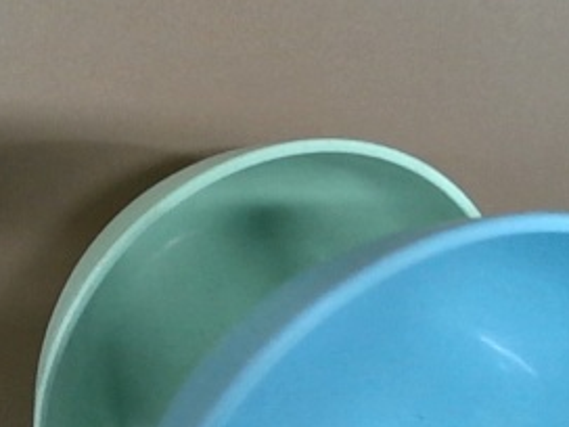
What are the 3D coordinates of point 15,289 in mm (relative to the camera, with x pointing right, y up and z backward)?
(-75, -21, -219)

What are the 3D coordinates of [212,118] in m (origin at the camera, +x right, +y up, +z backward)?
(-0.021, 0.027, -0.236)

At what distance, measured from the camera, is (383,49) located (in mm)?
258

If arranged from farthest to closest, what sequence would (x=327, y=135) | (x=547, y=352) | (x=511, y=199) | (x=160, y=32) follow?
(x=511, y=199) → (x=327, y=135) → (x=160, y=32) → (x=547, y=352)

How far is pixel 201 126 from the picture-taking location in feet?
0.770

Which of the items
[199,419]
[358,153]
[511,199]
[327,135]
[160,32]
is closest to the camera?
[199,419]

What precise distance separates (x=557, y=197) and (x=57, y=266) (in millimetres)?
183

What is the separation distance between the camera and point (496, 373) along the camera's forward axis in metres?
0.176

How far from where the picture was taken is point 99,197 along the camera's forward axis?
22.5 cm

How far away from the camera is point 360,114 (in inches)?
10.20

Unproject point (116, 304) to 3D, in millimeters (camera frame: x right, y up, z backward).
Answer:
(-46, -25, -219)

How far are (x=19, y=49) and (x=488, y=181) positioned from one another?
165mm

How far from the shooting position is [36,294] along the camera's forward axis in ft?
0.729

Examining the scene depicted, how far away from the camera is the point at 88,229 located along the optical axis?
0.225m

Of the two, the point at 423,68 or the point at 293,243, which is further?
the point at 423,68

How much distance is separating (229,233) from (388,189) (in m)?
0.045

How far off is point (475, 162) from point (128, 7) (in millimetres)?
132

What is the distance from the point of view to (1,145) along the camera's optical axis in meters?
0.208

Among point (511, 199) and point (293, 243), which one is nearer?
point (293, 243)

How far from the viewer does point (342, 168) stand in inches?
8.24

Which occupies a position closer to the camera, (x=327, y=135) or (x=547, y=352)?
(x=547, y=352)

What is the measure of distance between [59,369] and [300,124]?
10.5 cm

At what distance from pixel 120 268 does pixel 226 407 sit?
3.96 inches
